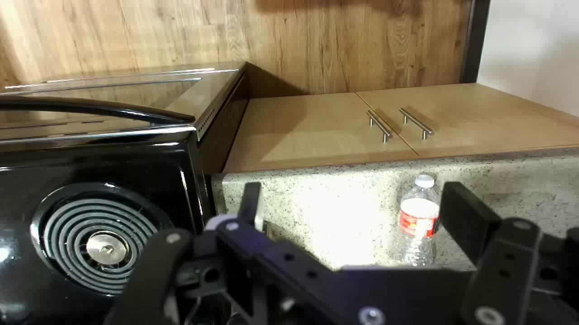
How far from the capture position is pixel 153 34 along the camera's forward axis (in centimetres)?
127.0

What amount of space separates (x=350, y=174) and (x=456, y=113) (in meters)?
0.55

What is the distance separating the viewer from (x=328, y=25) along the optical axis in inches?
50.26

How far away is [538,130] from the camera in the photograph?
0.77 metres

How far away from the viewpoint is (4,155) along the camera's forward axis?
1.560 feet

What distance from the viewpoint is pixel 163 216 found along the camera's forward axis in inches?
20.26

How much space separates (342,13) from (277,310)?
1.32 m

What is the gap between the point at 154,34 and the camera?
1.27 metres

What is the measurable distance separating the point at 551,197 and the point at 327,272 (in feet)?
2.27

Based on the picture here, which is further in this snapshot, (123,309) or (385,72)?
(385,72)

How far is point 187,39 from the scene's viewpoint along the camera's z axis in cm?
128.1

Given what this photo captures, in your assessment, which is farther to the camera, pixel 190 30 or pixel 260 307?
pixel 190 30

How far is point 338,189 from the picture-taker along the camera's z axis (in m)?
0.58

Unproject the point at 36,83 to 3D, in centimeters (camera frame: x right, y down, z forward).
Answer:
(-102.9, -32.3, 134.0)

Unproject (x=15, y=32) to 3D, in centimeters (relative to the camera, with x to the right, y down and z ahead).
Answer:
(-104.4, -49.5, 125.8)

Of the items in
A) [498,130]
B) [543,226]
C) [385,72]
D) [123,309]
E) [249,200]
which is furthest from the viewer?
[385,72]

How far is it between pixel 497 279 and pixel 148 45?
4.700 feet
